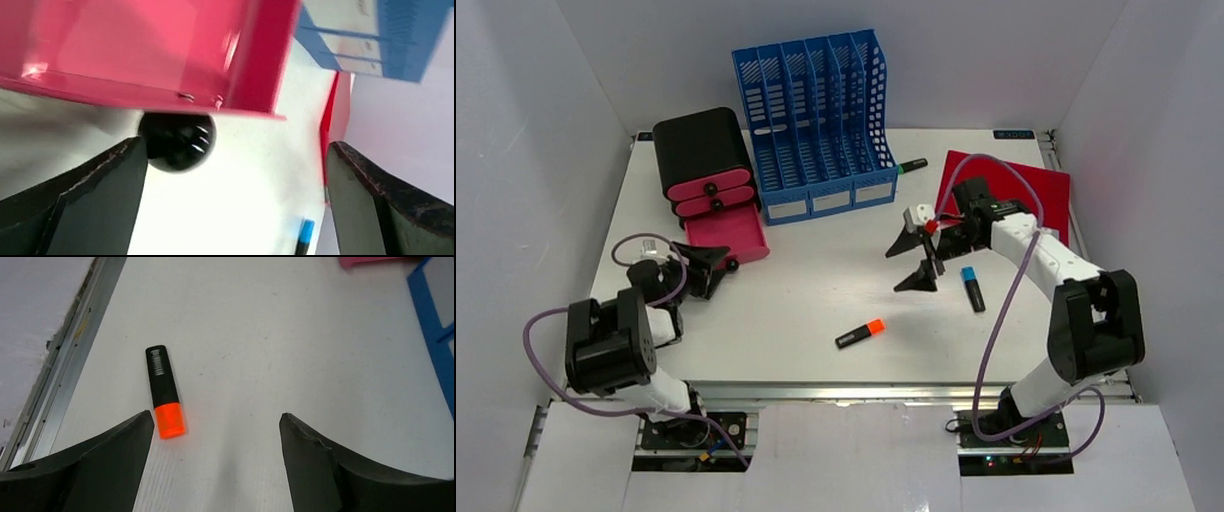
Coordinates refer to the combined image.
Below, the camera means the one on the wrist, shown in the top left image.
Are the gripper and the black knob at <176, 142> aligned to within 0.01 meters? No
